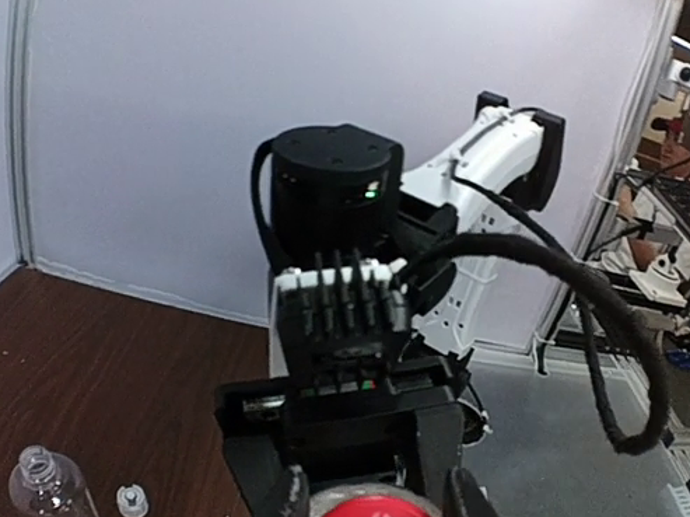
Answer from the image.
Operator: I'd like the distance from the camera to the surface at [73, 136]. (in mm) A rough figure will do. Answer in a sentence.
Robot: I'd estimate 706 mm.
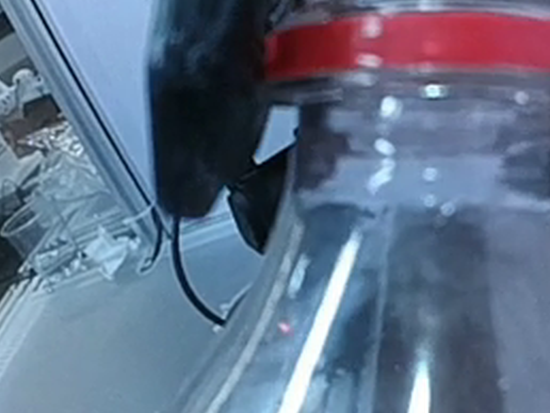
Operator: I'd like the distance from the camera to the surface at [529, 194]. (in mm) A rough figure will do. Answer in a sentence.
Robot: I'd estimate 58 mm.
